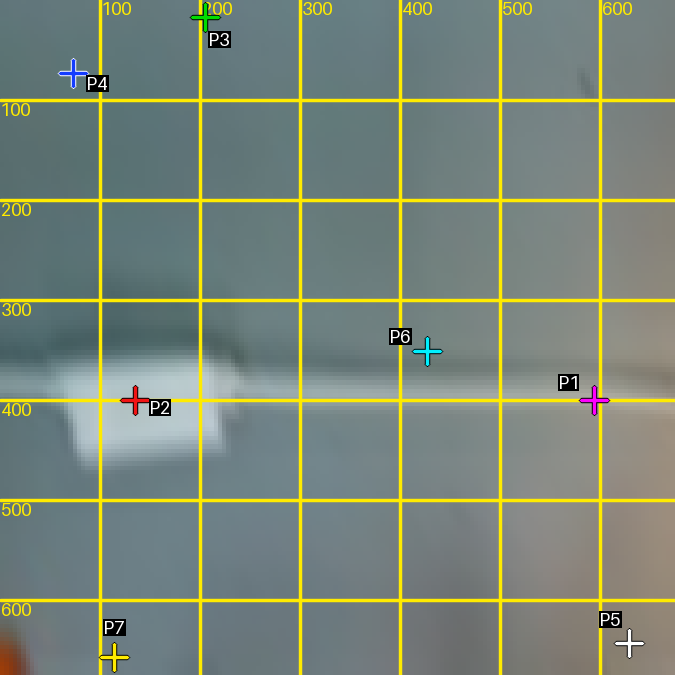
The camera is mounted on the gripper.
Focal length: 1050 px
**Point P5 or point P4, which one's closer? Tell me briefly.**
I'd say point P4.

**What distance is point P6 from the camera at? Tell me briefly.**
Roughly 13.5 inches.

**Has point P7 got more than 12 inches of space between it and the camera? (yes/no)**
yes

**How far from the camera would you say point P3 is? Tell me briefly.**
Approximately 12.2 inches.

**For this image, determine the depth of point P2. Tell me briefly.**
12.8 inches, roughly.

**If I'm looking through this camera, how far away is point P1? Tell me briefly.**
I'd say 13.6 inches.

